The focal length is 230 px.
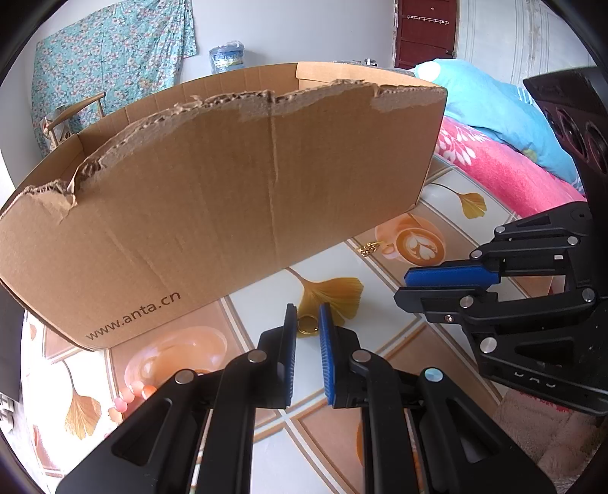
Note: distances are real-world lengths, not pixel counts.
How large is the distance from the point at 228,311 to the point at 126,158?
0.102 meters

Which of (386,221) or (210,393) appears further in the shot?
(386,221)

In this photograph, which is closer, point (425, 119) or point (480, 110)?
point (425, 119)

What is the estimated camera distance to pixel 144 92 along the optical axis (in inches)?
41.18

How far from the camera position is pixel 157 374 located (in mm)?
103

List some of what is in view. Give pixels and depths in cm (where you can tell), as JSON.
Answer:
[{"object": "gold ring", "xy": [307, 325]}, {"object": "desk", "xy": [448, 198], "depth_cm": 20.3}]

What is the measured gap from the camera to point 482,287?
0.088 m

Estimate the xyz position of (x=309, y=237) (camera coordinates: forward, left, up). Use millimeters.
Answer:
(142, -3, 11)

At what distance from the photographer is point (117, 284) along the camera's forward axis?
0.086 m

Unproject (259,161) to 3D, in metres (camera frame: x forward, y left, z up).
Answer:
(0.089, 0.018, 0.038)

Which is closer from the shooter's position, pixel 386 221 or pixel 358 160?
pixel 358 160

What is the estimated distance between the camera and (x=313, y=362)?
113mm

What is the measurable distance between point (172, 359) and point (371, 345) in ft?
0.374

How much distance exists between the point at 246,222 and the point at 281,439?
4.19 inches

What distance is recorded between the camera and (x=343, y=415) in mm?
93

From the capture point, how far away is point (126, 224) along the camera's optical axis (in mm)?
72

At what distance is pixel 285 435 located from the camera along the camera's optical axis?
87 millimetres

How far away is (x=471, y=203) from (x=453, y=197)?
0.022 metres
